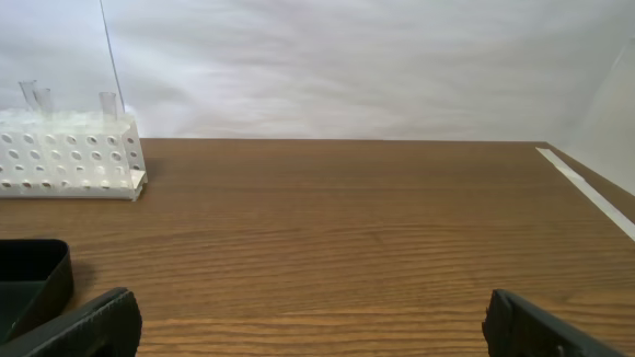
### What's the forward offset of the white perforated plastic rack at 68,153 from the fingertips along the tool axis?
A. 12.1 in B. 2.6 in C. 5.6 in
A.

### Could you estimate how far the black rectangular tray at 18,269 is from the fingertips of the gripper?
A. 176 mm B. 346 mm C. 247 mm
B.

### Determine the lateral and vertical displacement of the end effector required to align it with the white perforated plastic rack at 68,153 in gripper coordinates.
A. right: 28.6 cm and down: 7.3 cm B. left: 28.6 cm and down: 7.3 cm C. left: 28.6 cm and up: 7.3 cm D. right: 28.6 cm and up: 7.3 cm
B.

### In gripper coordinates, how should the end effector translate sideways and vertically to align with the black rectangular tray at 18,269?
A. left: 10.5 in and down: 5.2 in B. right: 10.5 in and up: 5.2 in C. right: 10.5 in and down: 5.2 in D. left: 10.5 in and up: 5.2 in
A.

